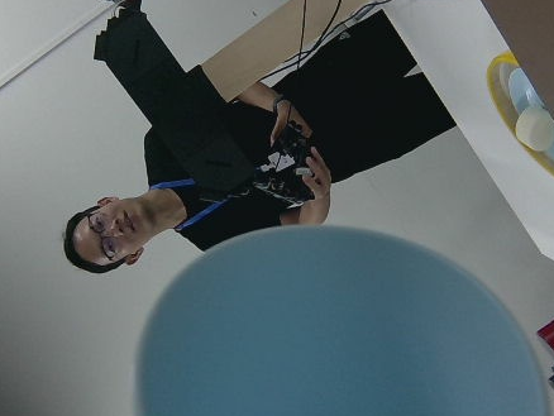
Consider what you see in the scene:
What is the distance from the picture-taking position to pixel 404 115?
71.52 inches

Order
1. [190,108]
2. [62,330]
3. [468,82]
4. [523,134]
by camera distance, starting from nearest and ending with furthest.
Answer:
1. [523,134]
2. [468,82]
3. [190,108]
4. [62,330]

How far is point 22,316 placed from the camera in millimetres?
2597

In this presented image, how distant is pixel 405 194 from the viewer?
8.551 feet

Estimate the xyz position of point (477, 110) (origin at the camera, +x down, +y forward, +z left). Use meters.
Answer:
(-0.194, 1.163, -0.400)

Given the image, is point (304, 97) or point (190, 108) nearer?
point (190, 108)

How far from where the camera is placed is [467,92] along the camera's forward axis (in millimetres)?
1149

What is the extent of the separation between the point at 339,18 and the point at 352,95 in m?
0.618

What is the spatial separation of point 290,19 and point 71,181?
164.0cm

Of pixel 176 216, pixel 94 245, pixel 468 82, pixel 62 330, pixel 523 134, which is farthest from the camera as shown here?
pixel 62 330

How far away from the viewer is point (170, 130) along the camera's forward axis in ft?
3.913

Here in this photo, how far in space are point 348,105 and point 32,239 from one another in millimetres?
1555

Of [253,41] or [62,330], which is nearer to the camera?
[253,41]

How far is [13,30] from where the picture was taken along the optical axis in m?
2.379

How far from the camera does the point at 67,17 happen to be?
7.816ft

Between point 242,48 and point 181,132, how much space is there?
210mm

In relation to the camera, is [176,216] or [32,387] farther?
[32,387]

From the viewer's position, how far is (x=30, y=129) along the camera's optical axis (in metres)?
2.459

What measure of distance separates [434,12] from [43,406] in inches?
96.37

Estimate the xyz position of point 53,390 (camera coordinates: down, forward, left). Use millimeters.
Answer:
(810, 2663, 994)

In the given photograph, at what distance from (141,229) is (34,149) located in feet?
3.704

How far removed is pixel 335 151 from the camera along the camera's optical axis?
70.82 inches

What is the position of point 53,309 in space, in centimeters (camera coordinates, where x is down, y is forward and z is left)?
(44.2, 260.0, 97.8)
